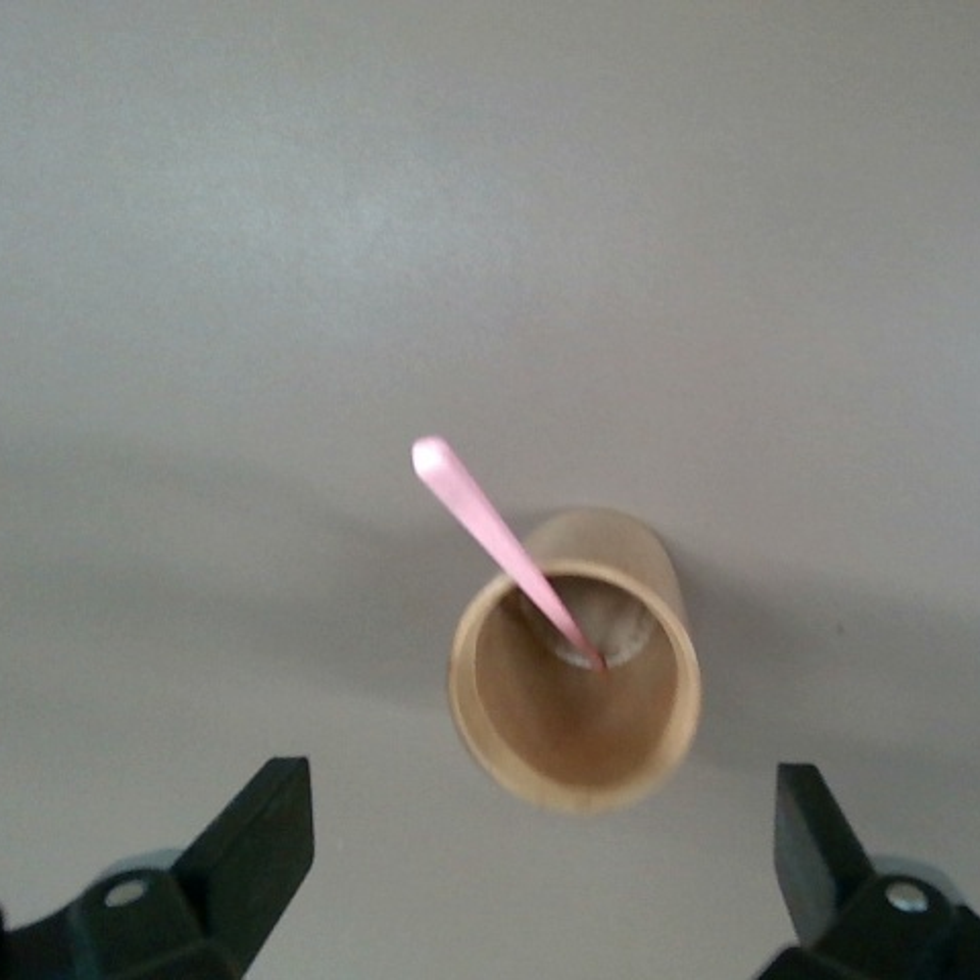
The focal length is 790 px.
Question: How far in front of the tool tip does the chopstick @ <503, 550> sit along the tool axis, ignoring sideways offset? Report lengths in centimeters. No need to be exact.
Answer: About 5 centimeters along the axis.

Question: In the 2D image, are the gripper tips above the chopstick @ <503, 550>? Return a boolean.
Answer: False.

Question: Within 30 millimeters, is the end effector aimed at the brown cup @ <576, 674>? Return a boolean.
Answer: False

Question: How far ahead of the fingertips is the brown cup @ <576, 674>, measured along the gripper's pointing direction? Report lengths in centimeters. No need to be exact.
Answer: Looks like 19 centimeters.

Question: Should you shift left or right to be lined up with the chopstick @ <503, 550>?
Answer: Left for the chopstick @ <503, 550>.

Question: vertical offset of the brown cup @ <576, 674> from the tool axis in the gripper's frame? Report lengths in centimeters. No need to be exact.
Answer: It's 4 centimeters down in the gripper's frame.

